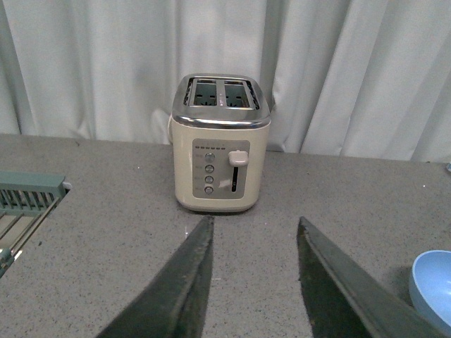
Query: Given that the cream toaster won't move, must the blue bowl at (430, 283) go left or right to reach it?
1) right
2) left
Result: 2)
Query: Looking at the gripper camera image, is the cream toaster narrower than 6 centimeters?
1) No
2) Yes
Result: 1)
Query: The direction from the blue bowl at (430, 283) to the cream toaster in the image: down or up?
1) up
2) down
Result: 1)
